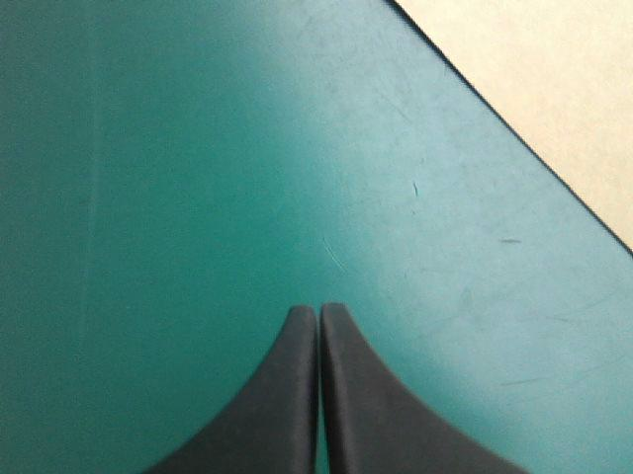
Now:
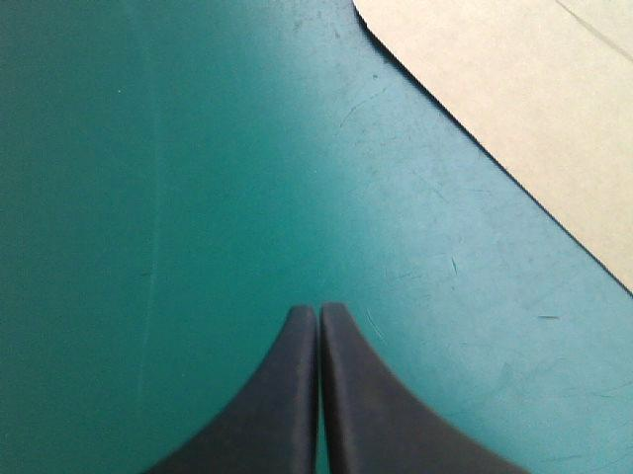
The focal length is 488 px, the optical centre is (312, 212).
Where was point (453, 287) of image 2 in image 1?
[414, 212]
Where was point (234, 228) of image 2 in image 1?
[179, 152]
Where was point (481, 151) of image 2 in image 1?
[447, 66]
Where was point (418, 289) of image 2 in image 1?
[378, 215]
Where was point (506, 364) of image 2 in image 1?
[466, 289]
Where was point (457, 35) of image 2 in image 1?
out of view
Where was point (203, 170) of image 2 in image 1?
[142, 87]
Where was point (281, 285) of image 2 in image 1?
[231, 213]
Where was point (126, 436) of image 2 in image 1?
[65, 373]
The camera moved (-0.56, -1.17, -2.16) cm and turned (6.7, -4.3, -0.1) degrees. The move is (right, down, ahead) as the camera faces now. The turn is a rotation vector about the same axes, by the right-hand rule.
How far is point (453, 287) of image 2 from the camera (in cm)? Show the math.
Same point in image 1: (414, 212)
Lens distortion: small
Corrected for the turn = (414, 212) rotated by (-6.7, 4.3, 0.1) degrees = (454, 270)
Parallax in y = 270 - 287 = -17 px
Pixels from centre = 270 - 212 = 58 px
Depth = (focal length * move down - pixels from centre * move ahead) / parallax = (488 * (-1.17) - 58 * (-2.16)) / (-17) = (-570.96 - (-125.28)) / (-17) = -445.68 / (-17) = 26.2 cm
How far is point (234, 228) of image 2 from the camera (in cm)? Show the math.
Same point in image 1: (179, 152)
Lens distortion: small
Corrected for the turn = (179, 152) rotated by (-6.7, 4.3, 0.1) degrees = (219, 210)
Parallax in y = 210 - 228 = -18 px
Pixels from centre = 210 - 212 = -2 px
Depth = (focal length * move down - pixels from centre * move ahead) / parallax = (488 * (-1.17) - (-2) * (-2.16)) / (-18) = (-570.96 - 4.32) / (-18) = -575.28 / (-18) = 32.0 cm
